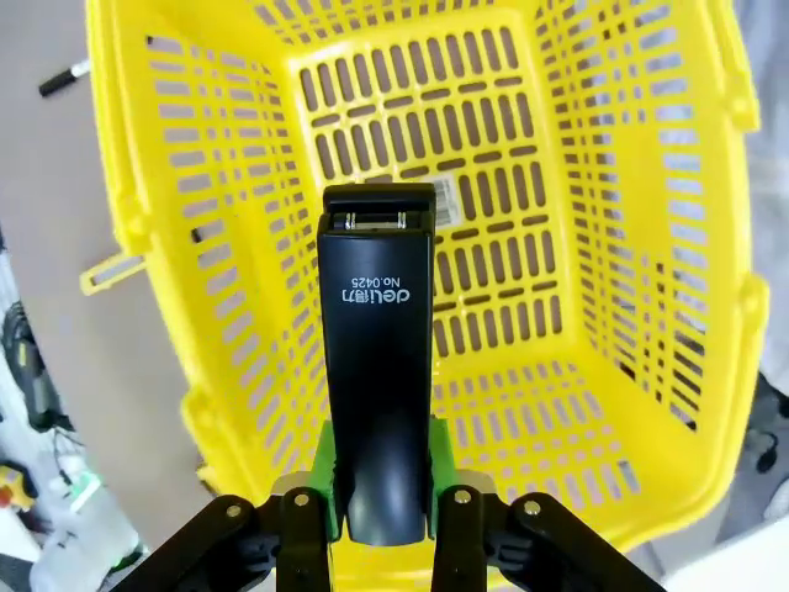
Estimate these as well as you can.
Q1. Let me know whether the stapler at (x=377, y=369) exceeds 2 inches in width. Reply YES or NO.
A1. NO

